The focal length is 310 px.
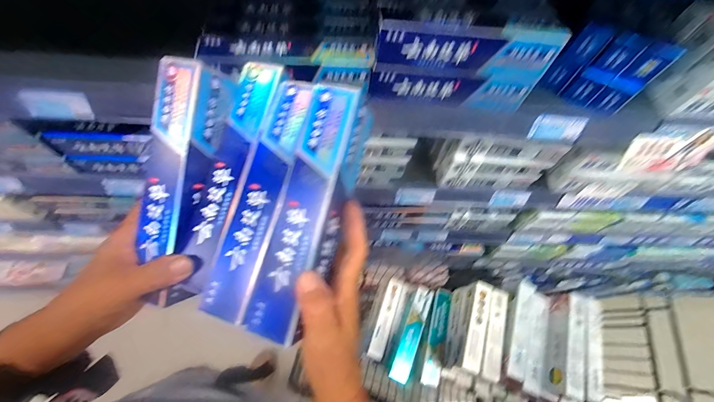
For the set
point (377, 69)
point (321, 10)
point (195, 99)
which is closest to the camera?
point (195, 99)

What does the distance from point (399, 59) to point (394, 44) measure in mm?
22

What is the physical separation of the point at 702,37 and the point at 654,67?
11.4 centimetres

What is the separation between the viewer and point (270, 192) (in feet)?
0.896

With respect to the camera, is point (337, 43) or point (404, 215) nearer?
point (337, 43)

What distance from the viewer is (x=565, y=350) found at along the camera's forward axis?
0.693 m

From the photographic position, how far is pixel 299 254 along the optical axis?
25.7 cm

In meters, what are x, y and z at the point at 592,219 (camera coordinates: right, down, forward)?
(0.630, 0.049, 0.832)

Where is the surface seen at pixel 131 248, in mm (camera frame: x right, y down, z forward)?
(-202, 43, 278)

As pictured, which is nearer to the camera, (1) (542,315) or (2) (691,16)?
(2) (691,16)

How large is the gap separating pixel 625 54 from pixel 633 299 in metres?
0.578

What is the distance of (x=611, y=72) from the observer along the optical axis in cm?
43.9

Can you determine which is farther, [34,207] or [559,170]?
[34,207]

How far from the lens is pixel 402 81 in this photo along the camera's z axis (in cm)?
41.8

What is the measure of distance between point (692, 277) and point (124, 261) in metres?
1.991

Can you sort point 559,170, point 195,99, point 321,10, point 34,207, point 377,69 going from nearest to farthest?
point 195,99 < point 377,69 < point 321,10 < point 559,170 < point 34,207

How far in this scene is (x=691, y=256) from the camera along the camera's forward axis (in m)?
1.108

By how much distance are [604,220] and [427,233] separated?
0.470m

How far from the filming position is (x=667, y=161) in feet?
1.648

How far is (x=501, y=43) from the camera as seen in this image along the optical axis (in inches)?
14.46

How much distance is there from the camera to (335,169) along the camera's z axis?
25.9cm

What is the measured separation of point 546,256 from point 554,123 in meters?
0.782

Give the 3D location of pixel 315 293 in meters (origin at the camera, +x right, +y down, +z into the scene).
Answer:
(-0.032, 0.072, 0.241)
